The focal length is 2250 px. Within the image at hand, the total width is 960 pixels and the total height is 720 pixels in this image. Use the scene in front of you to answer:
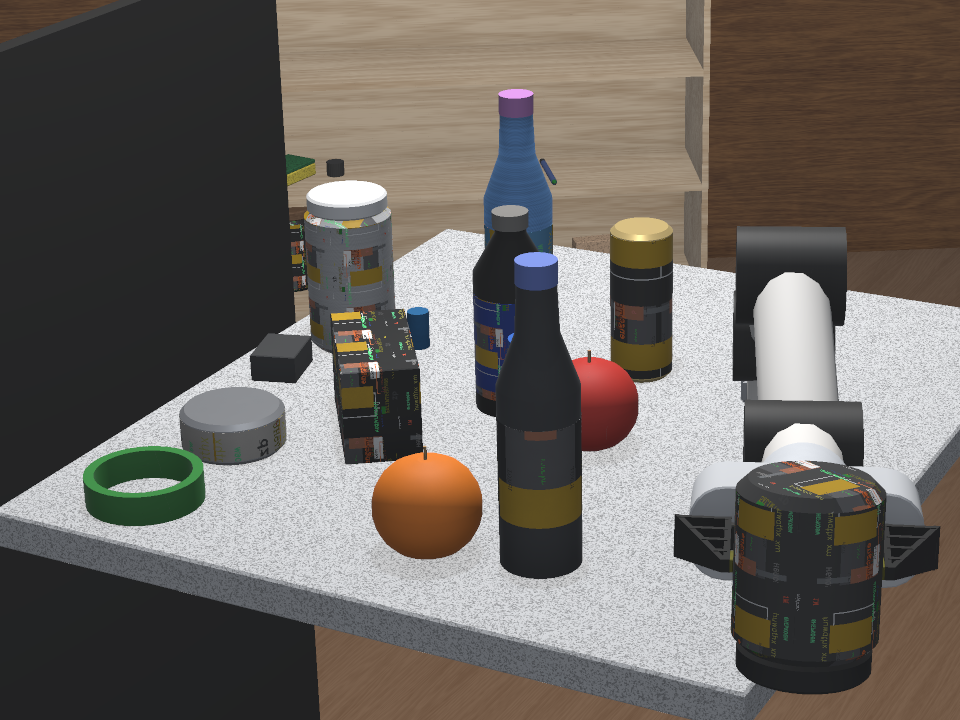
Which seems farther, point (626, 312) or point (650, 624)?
point (626, 312)

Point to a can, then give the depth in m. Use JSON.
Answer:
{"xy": [233, 425], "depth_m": 1.777}

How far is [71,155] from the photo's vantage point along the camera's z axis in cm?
206.4

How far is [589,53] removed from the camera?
3.522 metres

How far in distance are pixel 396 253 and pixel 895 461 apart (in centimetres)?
202.1

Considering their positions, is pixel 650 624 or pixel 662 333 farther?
pixel 662 333

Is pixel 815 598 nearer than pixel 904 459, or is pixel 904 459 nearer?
pixel 815 598

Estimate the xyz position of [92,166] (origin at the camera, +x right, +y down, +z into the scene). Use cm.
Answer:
(-36.1, -18.0, 209.4)

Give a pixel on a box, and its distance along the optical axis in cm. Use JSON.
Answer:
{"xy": [376, 386], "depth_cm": 176.3}

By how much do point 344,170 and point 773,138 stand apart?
54.97 inches

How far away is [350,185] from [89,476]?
407 millimetres

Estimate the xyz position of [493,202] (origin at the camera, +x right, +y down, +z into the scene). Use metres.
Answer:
(0.012, -0.136, 1.940)

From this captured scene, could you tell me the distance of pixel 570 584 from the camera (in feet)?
5.222

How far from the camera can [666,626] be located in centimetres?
153.3

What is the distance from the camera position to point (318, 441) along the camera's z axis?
182.8cm

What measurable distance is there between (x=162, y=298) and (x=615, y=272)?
1.786 feet

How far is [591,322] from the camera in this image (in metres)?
2.055

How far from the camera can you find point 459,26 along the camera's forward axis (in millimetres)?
3574

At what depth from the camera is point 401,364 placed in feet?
5.802
